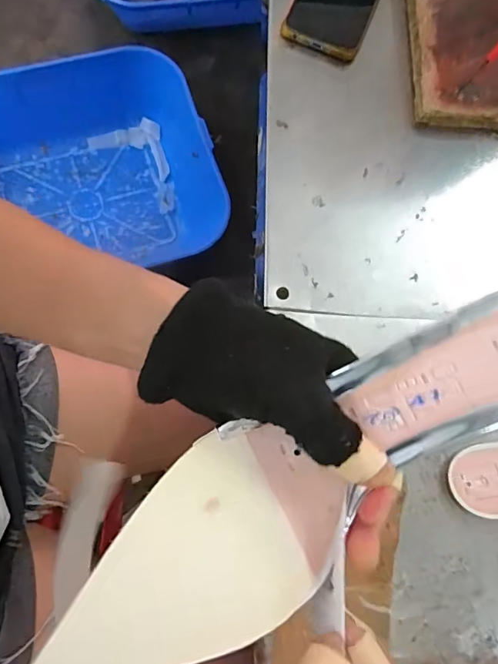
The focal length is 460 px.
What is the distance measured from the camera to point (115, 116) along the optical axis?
1107 millimetres

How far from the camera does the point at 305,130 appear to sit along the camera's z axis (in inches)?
16.68

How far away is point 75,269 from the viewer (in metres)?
0.24

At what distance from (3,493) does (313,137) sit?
414 millimetres

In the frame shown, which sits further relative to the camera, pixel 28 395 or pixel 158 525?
pixel 28 395

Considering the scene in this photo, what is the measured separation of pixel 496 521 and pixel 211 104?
1.15 m

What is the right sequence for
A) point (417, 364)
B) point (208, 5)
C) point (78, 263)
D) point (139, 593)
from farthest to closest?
1. point (208, 5)
2. point (78, 263)
3. point (417, 364)
4. point (139, 593)

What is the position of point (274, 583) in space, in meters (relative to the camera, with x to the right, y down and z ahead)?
(0.010, 0.106, 0.196)

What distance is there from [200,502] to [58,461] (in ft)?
0.97

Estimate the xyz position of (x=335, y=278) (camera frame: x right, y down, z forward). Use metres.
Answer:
(0.071, -0.044, 0.395)

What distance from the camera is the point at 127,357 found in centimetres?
23.6

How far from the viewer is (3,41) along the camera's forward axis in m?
1.21

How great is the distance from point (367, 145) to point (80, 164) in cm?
91.6

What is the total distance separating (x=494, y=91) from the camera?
0.44 meters

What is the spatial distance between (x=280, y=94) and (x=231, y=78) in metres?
0.90

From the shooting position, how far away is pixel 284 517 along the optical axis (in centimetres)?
20.7

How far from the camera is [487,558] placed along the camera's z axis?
0.35 m

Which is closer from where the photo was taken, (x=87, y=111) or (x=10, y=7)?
(x=87, y=111)

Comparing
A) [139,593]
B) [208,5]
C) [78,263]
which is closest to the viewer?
[139,593]

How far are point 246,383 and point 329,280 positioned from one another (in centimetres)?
21.6

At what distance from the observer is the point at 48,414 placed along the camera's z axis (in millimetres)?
431

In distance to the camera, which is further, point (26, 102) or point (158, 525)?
point (26, 102)

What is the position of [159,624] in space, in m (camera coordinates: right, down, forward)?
(-0.037, 0.119, 0.185)
